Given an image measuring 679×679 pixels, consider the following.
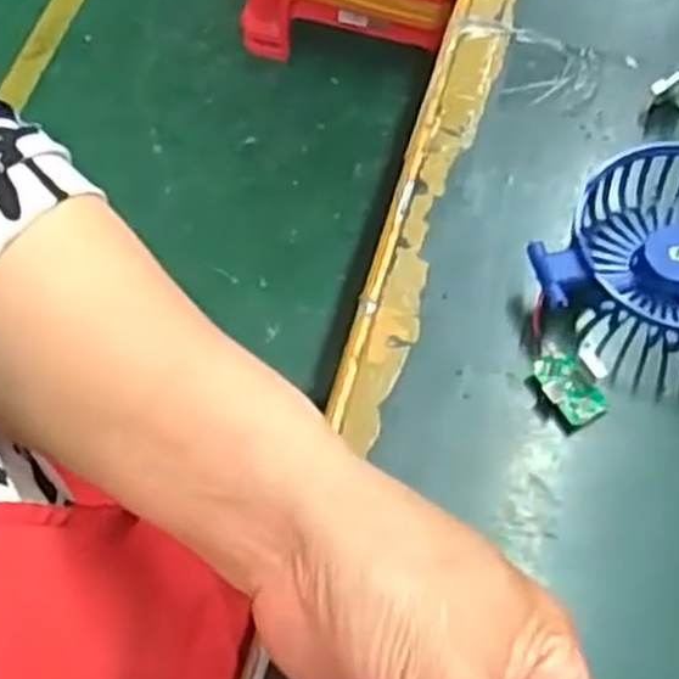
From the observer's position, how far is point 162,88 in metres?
1.37

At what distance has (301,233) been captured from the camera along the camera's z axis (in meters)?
1.26

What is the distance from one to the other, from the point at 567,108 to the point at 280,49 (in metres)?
0.97

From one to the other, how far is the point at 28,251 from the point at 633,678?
25.6 cm

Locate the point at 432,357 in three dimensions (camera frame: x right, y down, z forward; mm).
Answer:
(38, 7, 392)

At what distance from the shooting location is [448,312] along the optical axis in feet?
1.32

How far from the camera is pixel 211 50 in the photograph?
1371 millimetres

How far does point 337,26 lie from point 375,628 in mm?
1150

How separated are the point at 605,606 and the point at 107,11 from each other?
1279mm

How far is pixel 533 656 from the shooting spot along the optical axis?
0.26 m

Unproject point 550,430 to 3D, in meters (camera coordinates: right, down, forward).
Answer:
(0.084, 0.037, 0.381)

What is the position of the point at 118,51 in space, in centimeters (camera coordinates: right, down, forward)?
(-32.5, -42.2, 137.7)

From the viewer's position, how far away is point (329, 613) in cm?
25.6

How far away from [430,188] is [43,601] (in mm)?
242

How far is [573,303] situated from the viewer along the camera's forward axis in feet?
1.32

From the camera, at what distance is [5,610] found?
272 mm

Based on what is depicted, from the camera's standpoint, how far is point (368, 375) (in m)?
0.39

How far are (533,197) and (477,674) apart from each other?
24.2cm
